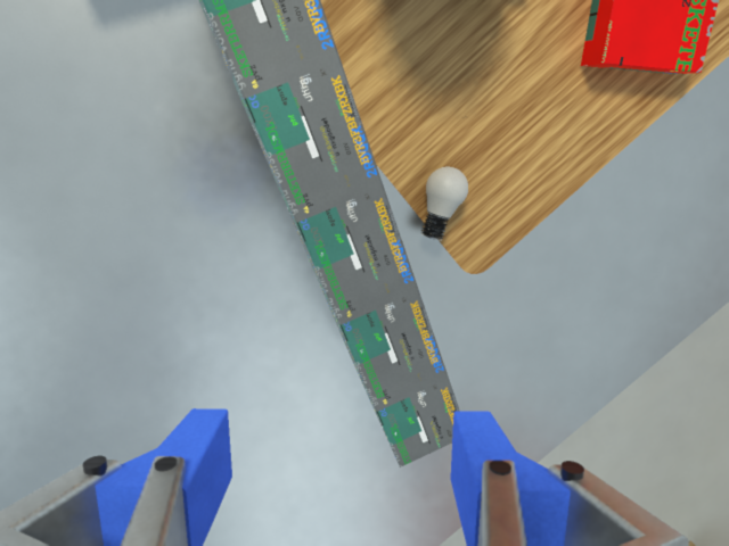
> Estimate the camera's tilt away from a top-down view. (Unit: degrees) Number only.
23
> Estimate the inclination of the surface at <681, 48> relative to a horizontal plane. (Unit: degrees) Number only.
0
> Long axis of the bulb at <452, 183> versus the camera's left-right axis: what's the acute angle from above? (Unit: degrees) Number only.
74
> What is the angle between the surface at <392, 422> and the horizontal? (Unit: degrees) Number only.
0
